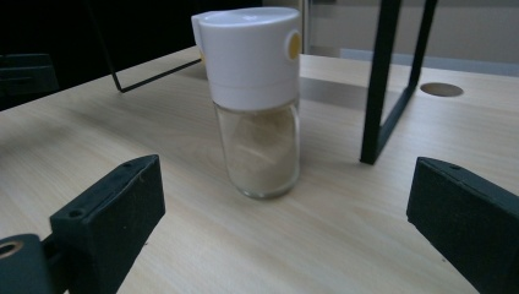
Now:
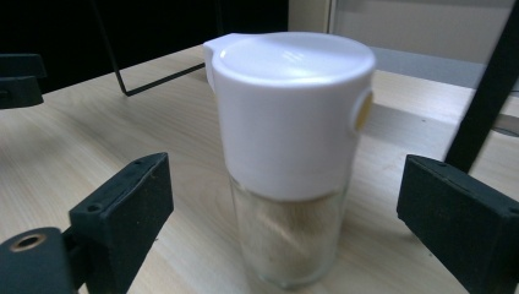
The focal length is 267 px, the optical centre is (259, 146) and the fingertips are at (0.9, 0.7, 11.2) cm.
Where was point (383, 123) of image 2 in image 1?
[345, 95]
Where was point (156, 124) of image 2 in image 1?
[151, 110]
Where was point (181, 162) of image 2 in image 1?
[177, 134]
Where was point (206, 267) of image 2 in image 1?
[202, 196]
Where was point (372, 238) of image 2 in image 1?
[328, 167]
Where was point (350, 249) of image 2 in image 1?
[311, 174]
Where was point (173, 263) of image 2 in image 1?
[176, 197]
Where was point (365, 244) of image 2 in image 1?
[322, 171]
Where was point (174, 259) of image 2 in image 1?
[177, 194]
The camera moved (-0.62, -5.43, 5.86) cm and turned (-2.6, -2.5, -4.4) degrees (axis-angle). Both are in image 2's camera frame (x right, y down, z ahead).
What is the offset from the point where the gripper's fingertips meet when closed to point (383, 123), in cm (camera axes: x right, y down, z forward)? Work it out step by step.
In image 1: (345, 95)
Lens distortion: small
Corrected for the turn = (345, 95) rotated by (2.6, 2.5, 4.4) degrees = (363, 89)
Shift in y = 89 − 123 = -34 px
Pixels from centre = 89 − 146 = -57 px
Depth = (focal length × move down − pixels from centre × move ahead) / shift = (267 × (-5.43) − (-57) × 5.86) / (-34) = (-1449.81 − (-334.02)) / (-34) = -1115.79 / (-34) = 32.8 cm
Right of the camera ≈ 15.5 cm
Down from the camera ≈ -3.0 cm
From the fingertips = (right, down, depth) − fingertips = (15.5, -3.0, 32.8) − (0.9, 0.7, 11.2) = (14.6, -3.7, 21.6) cm
Between the fingers? no
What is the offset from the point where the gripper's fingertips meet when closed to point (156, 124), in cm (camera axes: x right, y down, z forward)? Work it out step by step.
In image 1: (151, 110)
Lens distortion: small
Corrected for the turn = (151, 110) rotated by (2.6, 2.5, 4.4) degrees = (167, 91)
Shift in y = 91 − 124 = -33 px
Pixels from centre = 91 − 146 = -55 px
Depth = (focal length × move down − pixels from centre × move ahead) / shift = (267 × (-5.43) − (-55) × 5.86) / (-33) = (-1449.81 − (-322.3)) / (-33) = -1127.51 / (-33) = 34.2 cm
Right of the camera = (x − centre x) × depth / focal length = (156 − 259) × 34.2 / 267 = -13.2 cm
Down from the camera = (y − centre y) × depth / focal length = (124 − 146) × 34.2 / 267 = -2.8 cm
From the fingertips = (right, down, depth) − fingertips = (-13.2, -2.8, 34.2) − (0.9, 0.7, 11.2) = (-14.1, -3.5, 23.0) cm
Between the fingers? no
